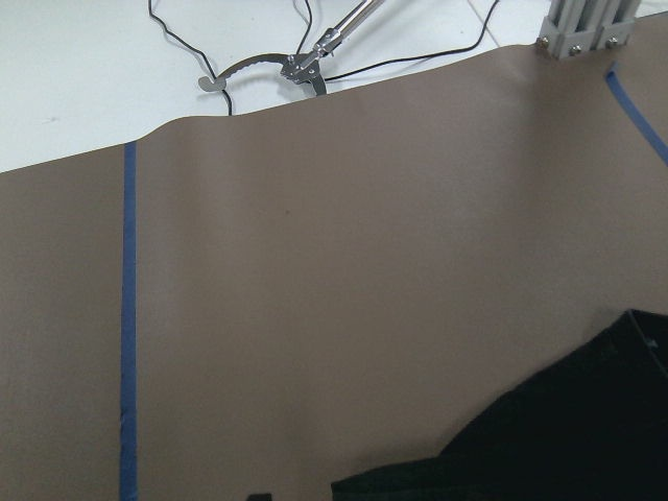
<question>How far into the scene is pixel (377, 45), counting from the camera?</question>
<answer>Looks like 62.1 centimeters.</answer>
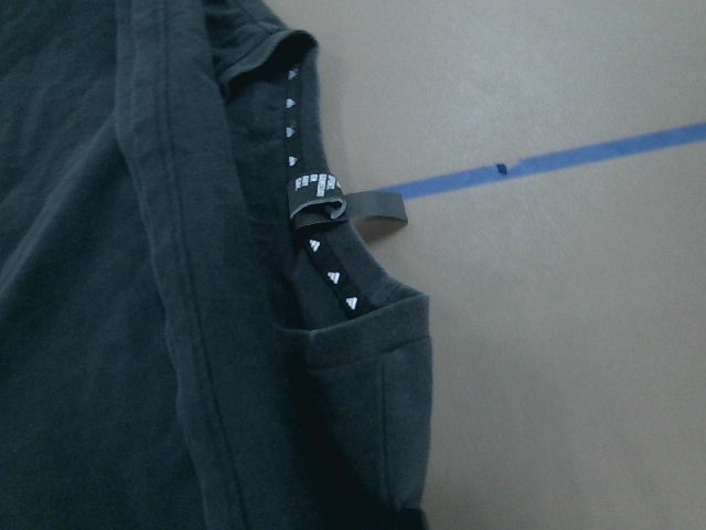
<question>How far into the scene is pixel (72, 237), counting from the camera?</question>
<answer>Looks like 24.8 centimeters.</answer>
